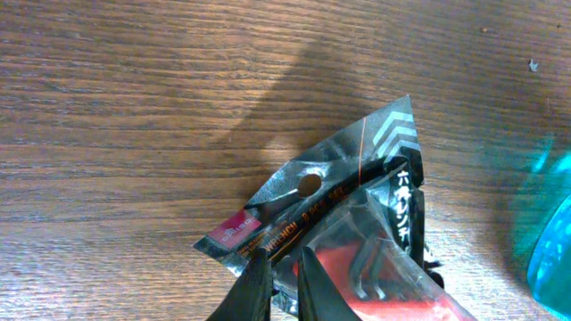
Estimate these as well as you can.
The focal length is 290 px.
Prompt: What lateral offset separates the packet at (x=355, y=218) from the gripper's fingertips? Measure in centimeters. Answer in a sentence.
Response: Lining my fingers up with the packet at (x=355, y=218) takes a sideways move of 2.5 centimeters to the right.

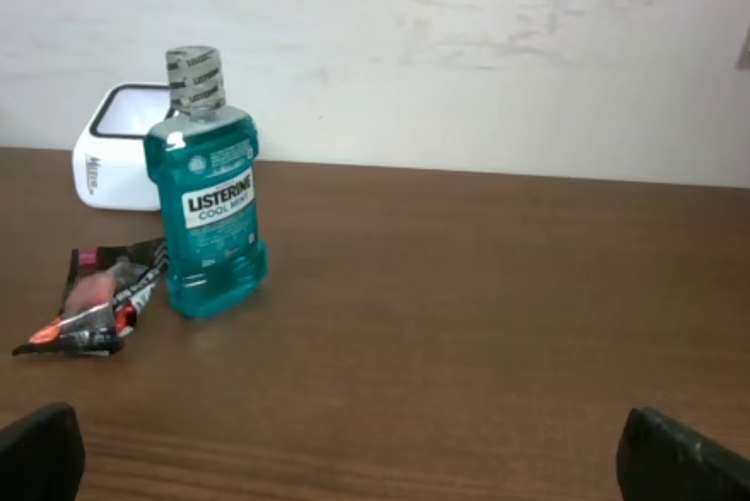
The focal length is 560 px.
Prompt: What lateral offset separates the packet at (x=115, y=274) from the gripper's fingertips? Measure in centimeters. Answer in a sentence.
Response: Lining my fingers up with the packet at (x=115, y=274) takes a sideways move of 16.1 centimeters to the left.

